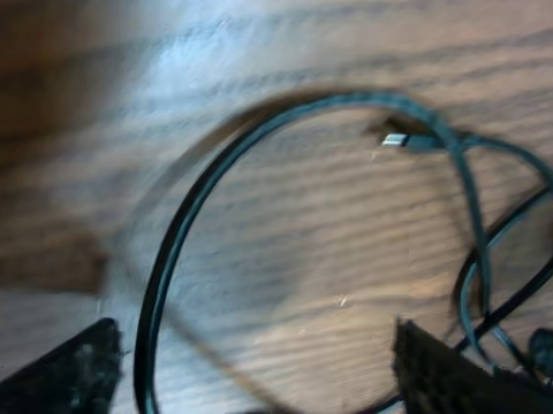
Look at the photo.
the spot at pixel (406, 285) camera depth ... 16 cm
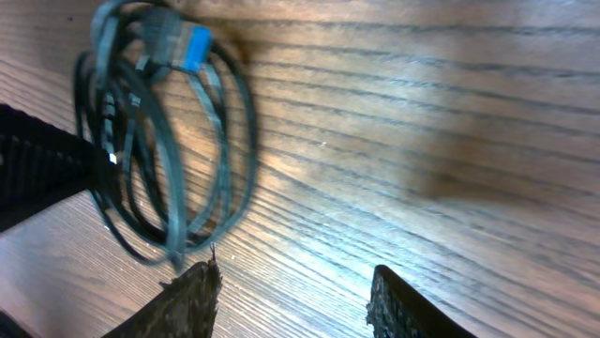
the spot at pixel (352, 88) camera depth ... 11 cm
